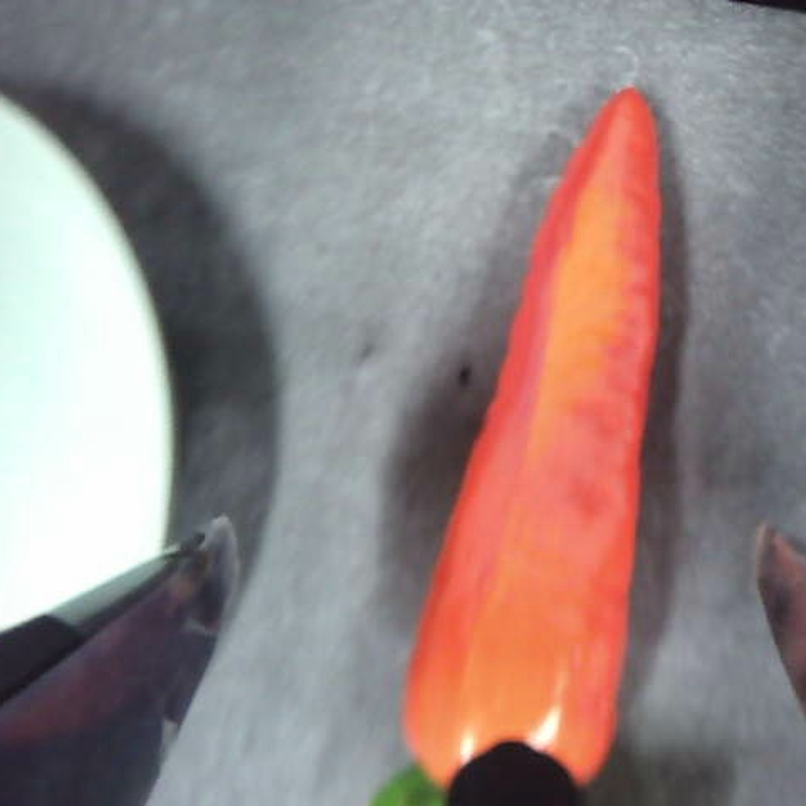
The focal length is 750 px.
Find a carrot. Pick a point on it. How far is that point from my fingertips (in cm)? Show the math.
Where the fingertips would meet: pixel (499, 546), depth ≈ 13.4 cm
Carrot: pixel (556, 472), depth ≈ 13.8 cm
Ahead = object depth − fingertip depth = 13.8 − 13.4 = 0.4 cm
Right of the fingertips ≈ 1.0 cm
Down from the fingertips ≈ -1.3 cm
Total distance = √(ahead² + right² + down²) = √(0.4² + 1.0² + (-1.3)²) = 1.7 cm
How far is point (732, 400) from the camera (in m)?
0.163
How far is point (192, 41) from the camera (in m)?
0.195
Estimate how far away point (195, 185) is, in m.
0.190
